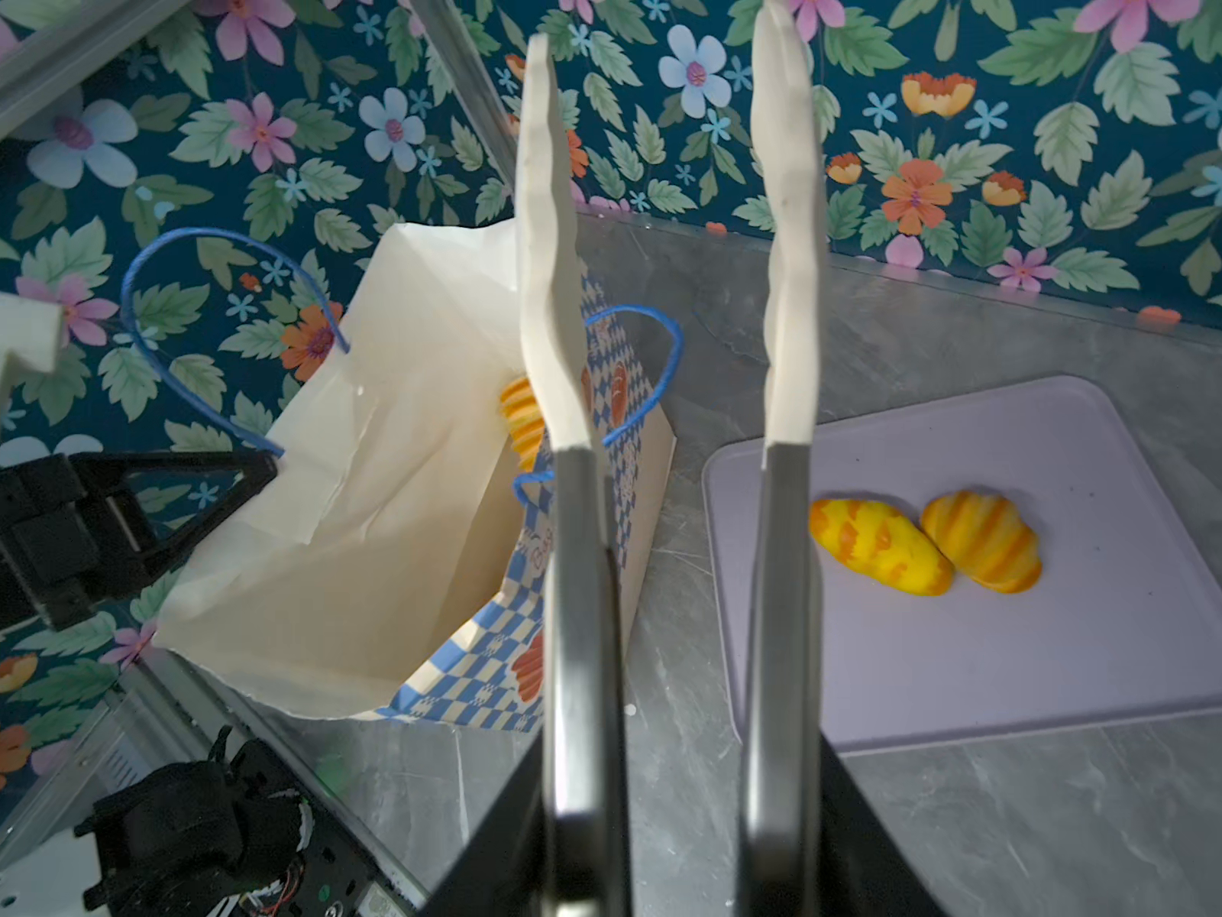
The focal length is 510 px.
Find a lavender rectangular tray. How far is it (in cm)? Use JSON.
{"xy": [1123, 641], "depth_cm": 39.2}
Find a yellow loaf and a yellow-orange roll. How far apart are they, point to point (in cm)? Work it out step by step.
Yellow loaf: pixel (864, 533), depth ≈ 43.4 cm
Yellow-orange roll: pixel (975, 526), depth ≈ 41.0 cm
Gap in the image plane ≈ 8.0 cm
Depth gap = 43.4 − 41.0 = 2.4 cm
Straight-line distance = √(gap in the image plane² + depth gap²) = √(8.0² + 2.4²) = 8.4 cm
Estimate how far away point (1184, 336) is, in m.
0.495
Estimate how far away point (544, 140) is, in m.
0.099
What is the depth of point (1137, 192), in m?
0.447
